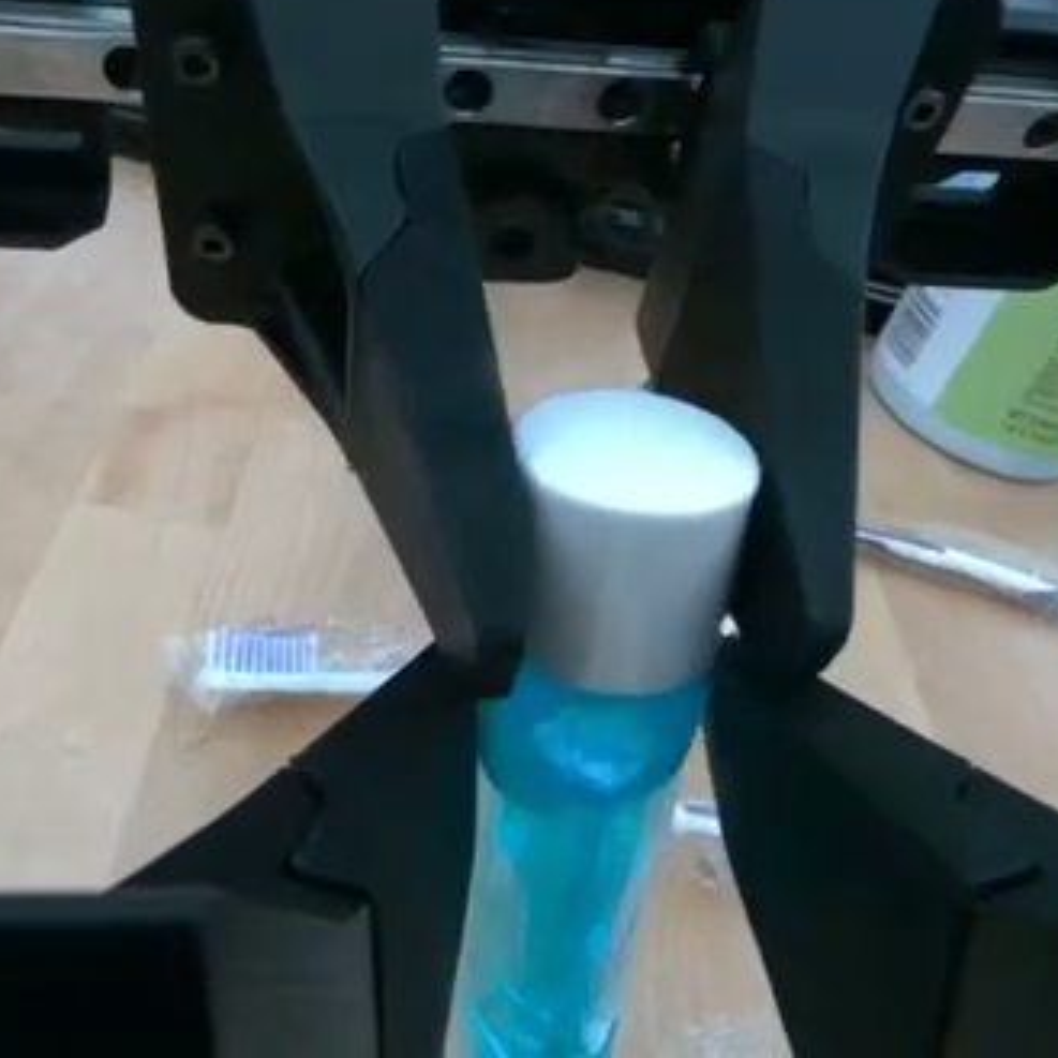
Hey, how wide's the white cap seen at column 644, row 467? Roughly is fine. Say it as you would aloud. two centimetres
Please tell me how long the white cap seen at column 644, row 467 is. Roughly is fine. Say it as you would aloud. three centimetres
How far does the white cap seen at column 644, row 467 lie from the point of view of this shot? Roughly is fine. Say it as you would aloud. nine centimetres
